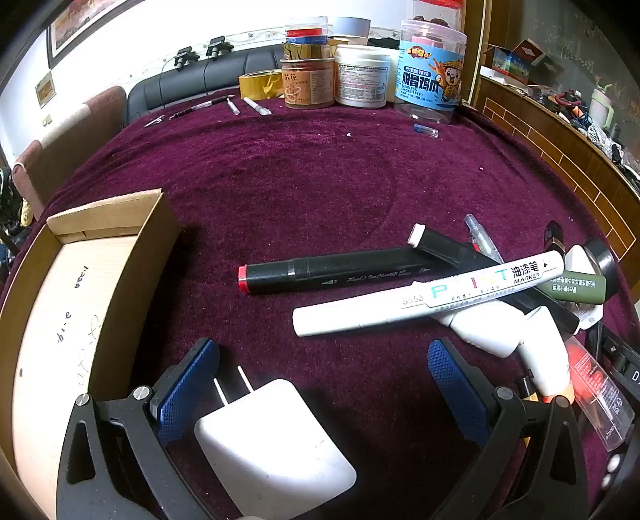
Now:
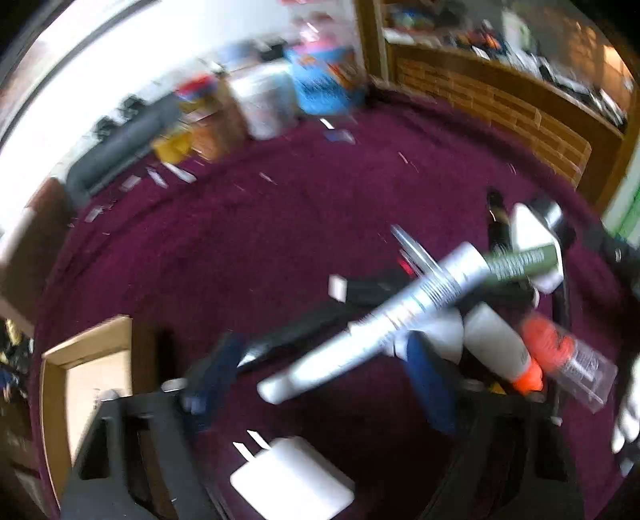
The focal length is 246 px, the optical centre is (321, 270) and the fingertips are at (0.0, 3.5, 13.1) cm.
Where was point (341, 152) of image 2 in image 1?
[424, 140]
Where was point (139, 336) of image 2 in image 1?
[163, 216]
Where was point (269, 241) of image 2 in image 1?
[335, 181]
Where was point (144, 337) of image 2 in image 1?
[168, 217]
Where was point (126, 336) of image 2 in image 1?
[146, 215]
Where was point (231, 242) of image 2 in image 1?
[296, 170]
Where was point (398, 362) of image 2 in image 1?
[449, 335]
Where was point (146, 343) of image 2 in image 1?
[167, 227]
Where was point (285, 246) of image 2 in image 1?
[351, 191]
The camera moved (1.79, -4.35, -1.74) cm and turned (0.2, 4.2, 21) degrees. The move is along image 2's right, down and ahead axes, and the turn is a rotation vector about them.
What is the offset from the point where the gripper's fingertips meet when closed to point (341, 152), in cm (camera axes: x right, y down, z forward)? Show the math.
Match in image 1: (424, 140)
Lens distortion: too large to triangulate
Depth ≈ 27.0 cm
Right of the camera ≈ 2.4 cm
Down from the camera ≈ -14.1 cm
From the fingertips = (right, down, depth) - fingertips = (2.4, -14.1, 27.0) - (0.0, 3.5, 13.1) = (2.4, -17.6, 13.9) cm
Would the fingertips close on that exact spot? no
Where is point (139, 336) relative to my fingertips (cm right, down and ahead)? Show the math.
Match in image 1: (163, 216)
Lens distortion: too large to triangulate
Depth ≈ 14.5 cm
Right of the camera ≈ -13.9 cm
Down from the camera ≈ 5.0 cm
From the fingertips = (right, down, depth) - fingertips = (-13.9, 5.0, 14.5) - (0.0, 3.5, 13.1) = (-13.9, 1.5, 1.4) cm
Would the fingertips close on that exact spot? no
